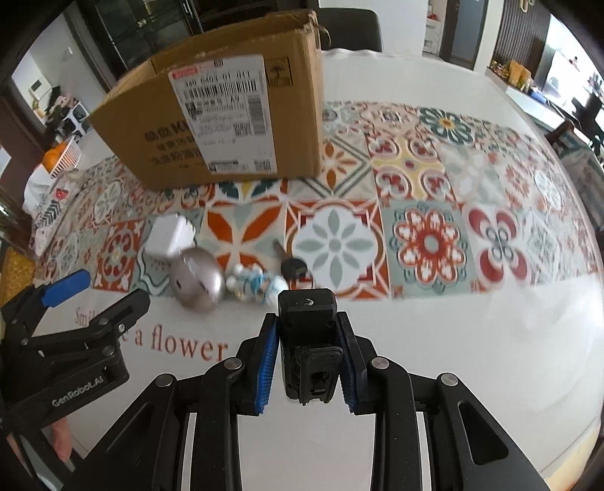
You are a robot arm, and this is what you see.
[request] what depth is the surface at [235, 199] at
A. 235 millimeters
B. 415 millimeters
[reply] A.
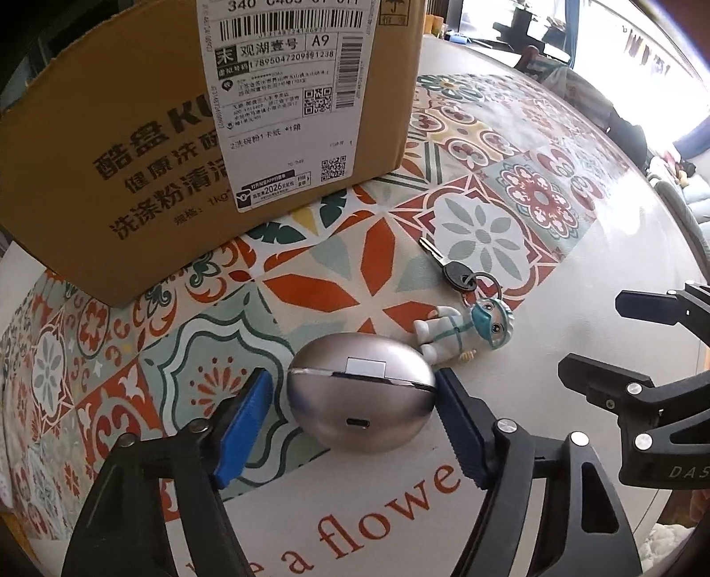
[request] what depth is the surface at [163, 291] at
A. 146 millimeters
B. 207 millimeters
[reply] A.
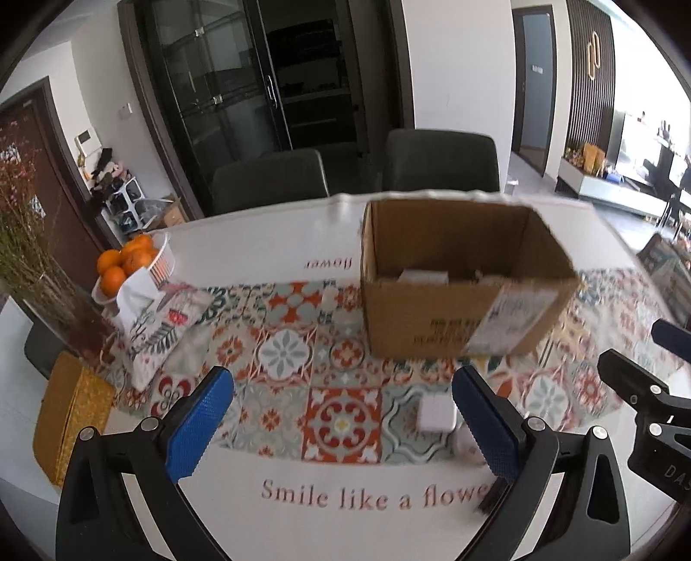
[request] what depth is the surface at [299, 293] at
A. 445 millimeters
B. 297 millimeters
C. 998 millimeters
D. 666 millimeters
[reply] A.
